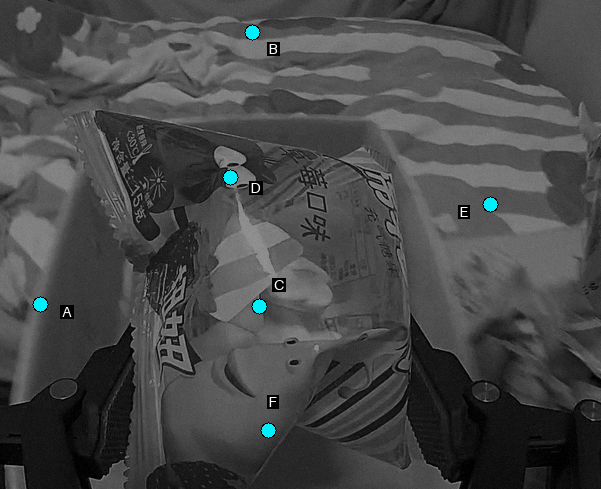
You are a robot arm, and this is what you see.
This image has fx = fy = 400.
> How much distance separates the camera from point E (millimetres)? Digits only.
716
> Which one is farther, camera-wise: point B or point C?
point B
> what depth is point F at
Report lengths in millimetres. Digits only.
82
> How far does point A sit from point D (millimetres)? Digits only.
183
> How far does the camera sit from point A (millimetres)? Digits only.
202
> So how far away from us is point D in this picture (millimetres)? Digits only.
102
